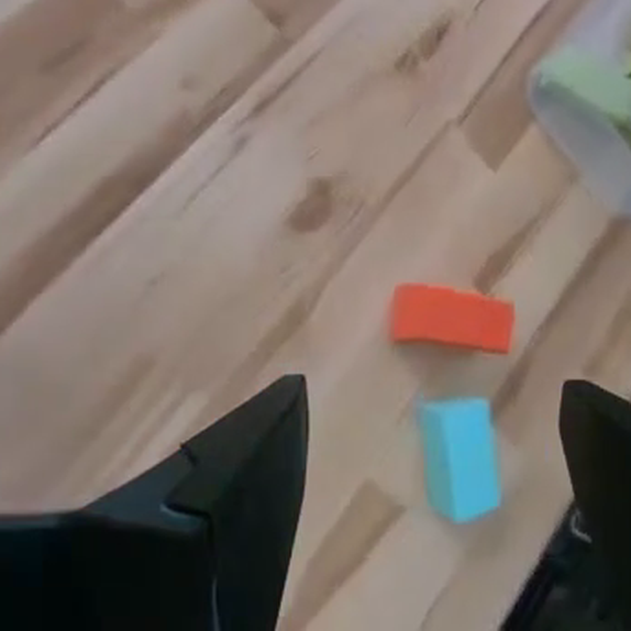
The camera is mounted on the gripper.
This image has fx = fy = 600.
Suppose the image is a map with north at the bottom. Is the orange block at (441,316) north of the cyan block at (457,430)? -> no
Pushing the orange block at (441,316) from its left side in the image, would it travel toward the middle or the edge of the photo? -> the edge
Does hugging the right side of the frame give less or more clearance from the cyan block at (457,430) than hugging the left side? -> less
